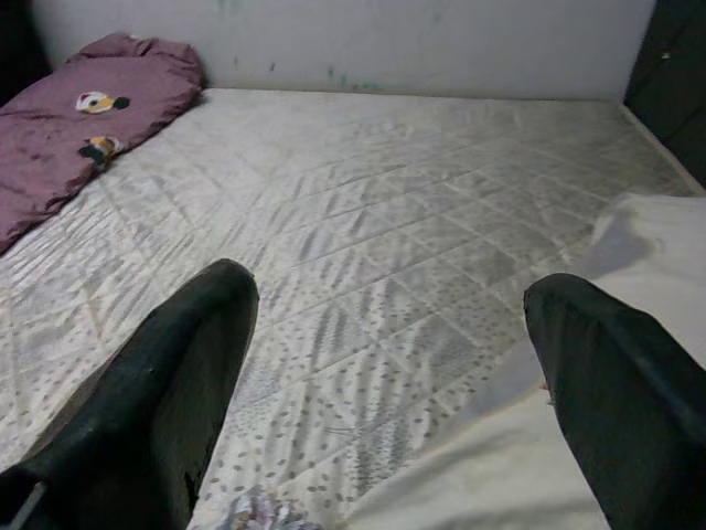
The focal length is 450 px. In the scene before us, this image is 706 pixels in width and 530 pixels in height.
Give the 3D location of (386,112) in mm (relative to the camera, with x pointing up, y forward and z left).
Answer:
(398, 1186, -91)

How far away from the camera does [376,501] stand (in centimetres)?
38.0

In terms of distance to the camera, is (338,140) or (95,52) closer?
(338,140)

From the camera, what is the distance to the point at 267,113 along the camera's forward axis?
1.20m

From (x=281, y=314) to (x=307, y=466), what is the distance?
8.54 inches

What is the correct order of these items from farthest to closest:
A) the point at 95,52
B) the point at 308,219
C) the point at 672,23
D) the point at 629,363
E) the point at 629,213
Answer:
the point at 95,52 → the point at 672,23 → the point at 308,219 → the point at 629,213 → the point at 629,363

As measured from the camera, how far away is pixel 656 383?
63 mm

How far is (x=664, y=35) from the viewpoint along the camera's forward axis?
1002 millimetres

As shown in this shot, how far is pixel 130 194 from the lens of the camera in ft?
2.88

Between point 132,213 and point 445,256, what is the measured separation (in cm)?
56.6

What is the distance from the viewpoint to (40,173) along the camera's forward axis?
0.91m

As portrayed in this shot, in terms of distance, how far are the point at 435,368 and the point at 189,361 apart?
1.609 feet

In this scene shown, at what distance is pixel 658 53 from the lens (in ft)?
3.36

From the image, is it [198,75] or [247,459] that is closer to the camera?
[247,459]

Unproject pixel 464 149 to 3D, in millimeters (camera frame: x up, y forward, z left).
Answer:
(252, 998, -251)

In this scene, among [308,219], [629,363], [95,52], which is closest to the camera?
[629,363]

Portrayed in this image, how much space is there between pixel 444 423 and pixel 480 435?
0.12 metres

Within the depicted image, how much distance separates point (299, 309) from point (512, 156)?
2.037 feet

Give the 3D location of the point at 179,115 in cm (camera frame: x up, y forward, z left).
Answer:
(39.5, 120.0, 46.3)

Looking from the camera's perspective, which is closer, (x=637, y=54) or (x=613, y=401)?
(x=613, y=401)

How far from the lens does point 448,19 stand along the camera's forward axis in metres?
1.18

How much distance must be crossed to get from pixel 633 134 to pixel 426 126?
471 mm

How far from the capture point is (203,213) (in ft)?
2.67
